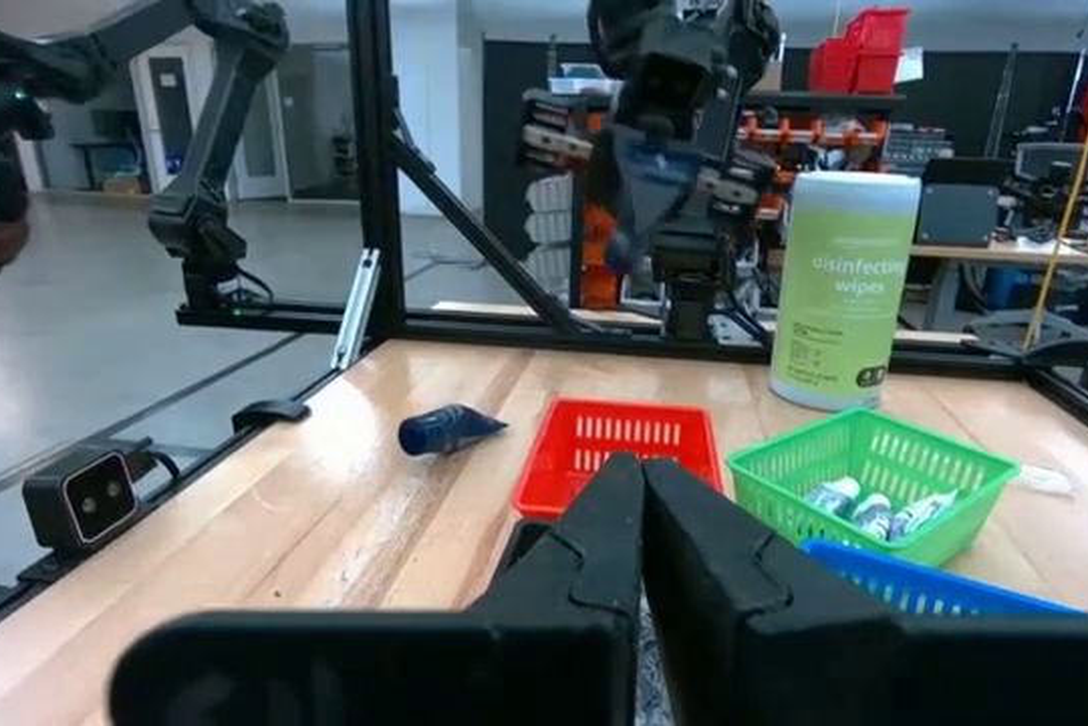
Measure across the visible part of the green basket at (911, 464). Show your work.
Real size: about 16.3 cm
Opposite edges: (728, 459), (994, 503)
Apparent size = sqrt((994 - 728)^2 + (503 - 459)^2) = 270 px
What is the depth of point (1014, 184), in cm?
267.5
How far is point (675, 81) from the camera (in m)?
0.430
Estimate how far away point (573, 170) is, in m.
0.462
